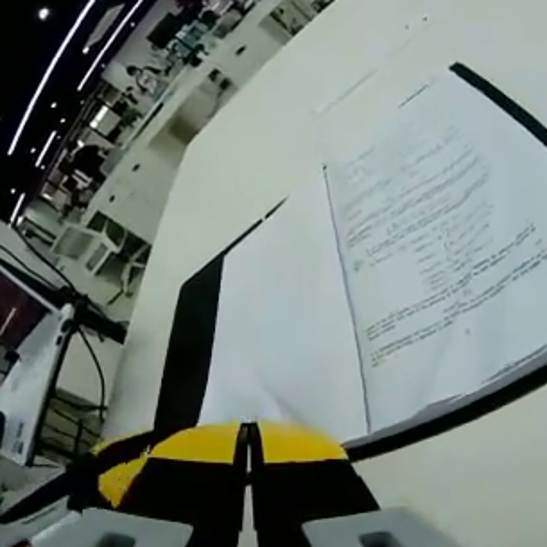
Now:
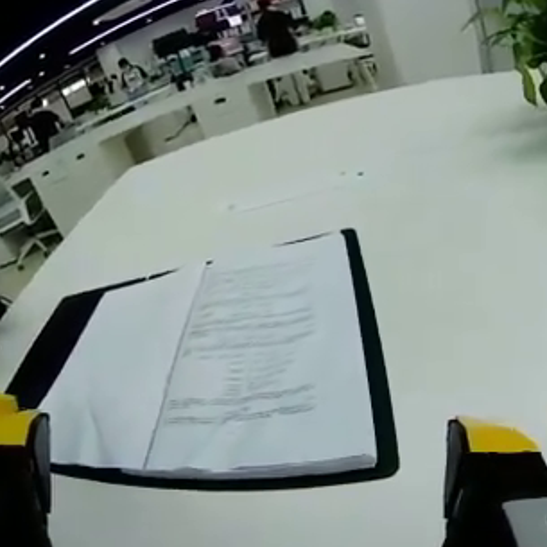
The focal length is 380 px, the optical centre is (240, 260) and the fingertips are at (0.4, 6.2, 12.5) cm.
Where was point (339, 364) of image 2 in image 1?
[546, 188]
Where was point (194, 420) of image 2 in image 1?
[409, 339]
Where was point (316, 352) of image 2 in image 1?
[510, 189]
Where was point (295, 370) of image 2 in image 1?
[499, 220]
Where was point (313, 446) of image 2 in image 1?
out of view
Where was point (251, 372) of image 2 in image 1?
[448, 248]
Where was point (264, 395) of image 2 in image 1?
[481, 267]
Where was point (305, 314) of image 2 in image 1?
[470, 159]
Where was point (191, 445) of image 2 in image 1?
[420, 373]
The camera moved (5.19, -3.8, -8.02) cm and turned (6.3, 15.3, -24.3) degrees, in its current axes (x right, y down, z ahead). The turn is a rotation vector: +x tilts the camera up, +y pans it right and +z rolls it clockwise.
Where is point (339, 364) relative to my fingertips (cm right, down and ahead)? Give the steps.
Same point in image 1: (546, 188)
Lens distortion: too large to triangulate
Depth by eye: about 29.5 cm
Right of the camera: about 8.1 cm
Down from the camera: about 8.5 cm
Offset = (right, down, depth) - fingertips = (8.1, 8.5, 29.5) - (0.4, 6.2, 12.5) = (7.7, 2.3, 17.0) cm
Between the fingers? no
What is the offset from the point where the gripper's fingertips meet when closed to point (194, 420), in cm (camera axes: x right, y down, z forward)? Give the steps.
Same point in image 1: (409, 339)
Lens distortion: too large to triangulate
Depth by eye: about 29.9 cm
Right of the camera: about -3.9 cm
Down from the camera: about 13.5 cm
Offset = (right, down, depth) - fingertips = (-3.9, 13.5, 29.9) - (0.4, 6.2, 12.5) = (-4.3, 7.3, 17.4) cm
Between the fingers? no
